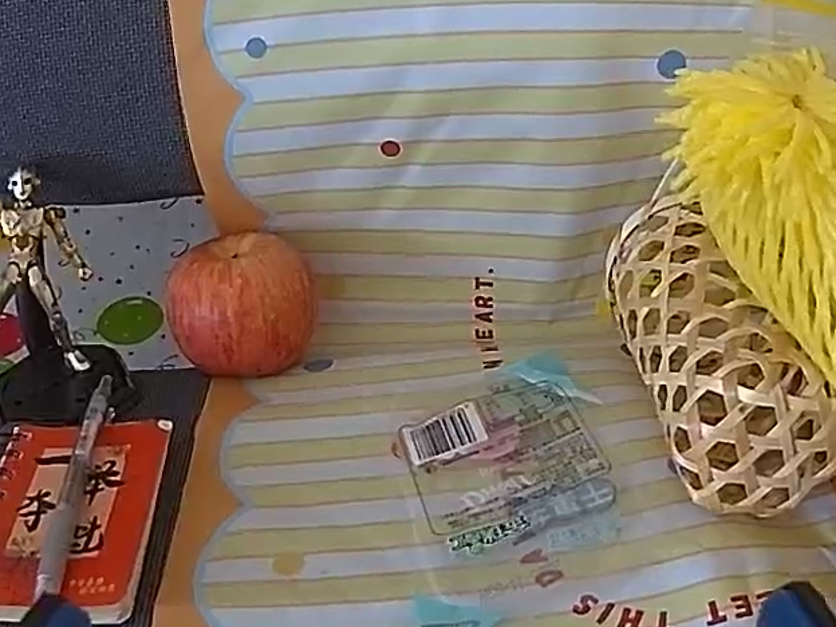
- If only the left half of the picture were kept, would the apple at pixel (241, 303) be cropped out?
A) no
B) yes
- A
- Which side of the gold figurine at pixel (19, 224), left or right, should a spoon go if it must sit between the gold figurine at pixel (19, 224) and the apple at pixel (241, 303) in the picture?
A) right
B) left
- A
